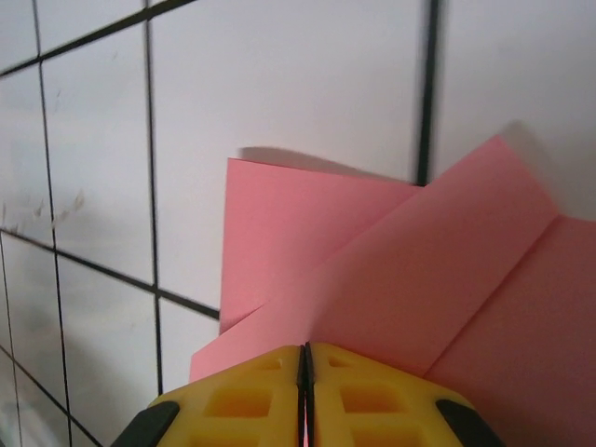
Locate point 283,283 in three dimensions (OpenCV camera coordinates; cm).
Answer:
(-0.4, 1.5, 9.7)

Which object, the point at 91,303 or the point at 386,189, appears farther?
the point at 91,303

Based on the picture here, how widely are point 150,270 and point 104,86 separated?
0.256 feet

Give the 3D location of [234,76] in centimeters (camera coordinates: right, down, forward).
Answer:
(-1.8, -4.3, 10.5)

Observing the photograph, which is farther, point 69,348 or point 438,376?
point 69,348

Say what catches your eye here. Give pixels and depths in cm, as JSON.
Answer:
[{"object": "folded layers", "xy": [372, 270], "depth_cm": 8.0}]

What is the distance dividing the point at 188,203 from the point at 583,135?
0.346 ft

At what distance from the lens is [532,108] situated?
63 millimetres

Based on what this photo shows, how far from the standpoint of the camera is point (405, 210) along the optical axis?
0.245ft

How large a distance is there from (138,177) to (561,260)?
0.442 ft

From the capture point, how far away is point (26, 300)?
0.794 feet

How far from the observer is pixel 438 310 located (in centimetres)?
7.3

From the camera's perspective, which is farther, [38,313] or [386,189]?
[38,313]

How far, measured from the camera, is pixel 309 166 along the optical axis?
92 millimetres

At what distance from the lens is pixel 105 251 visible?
16.5 cm

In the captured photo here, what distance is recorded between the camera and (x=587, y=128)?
5.9 centimetres

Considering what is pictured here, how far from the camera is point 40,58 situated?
7.28 inches

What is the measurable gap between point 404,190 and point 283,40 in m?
0.050
